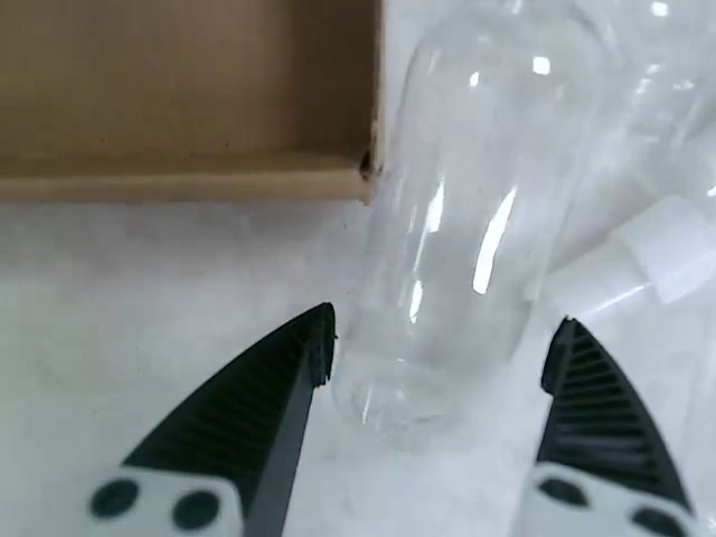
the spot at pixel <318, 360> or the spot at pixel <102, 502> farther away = The spot at pixel <318, 360>.
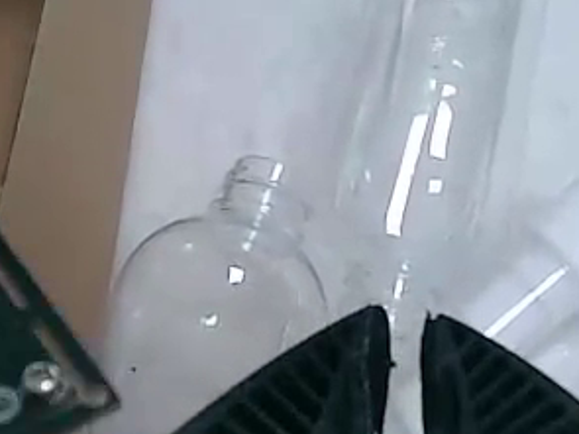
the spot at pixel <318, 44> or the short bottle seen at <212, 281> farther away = The spot at pixel <318, 44>.
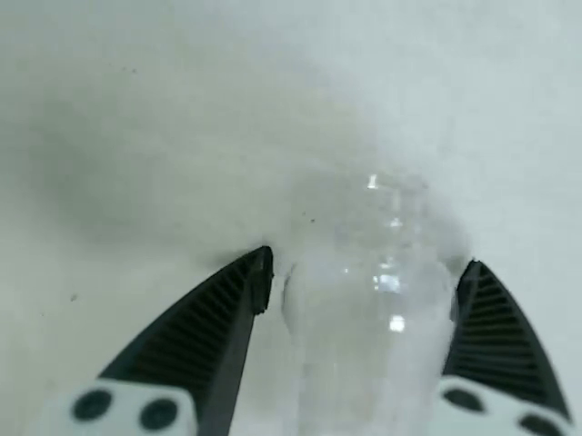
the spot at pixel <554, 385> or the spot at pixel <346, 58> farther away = The spot at pixel <346, 58>.
